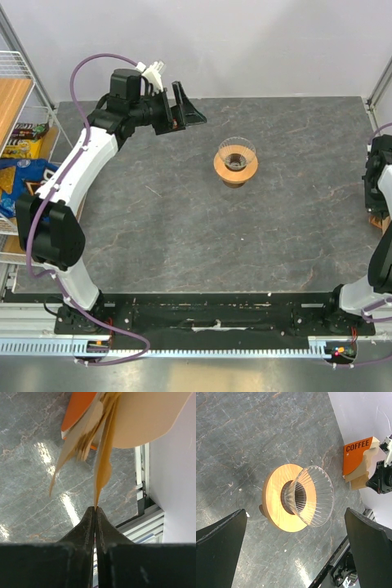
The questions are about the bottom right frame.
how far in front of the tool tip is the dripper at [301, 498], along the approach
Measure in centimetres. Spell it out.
Twelve centimetres.
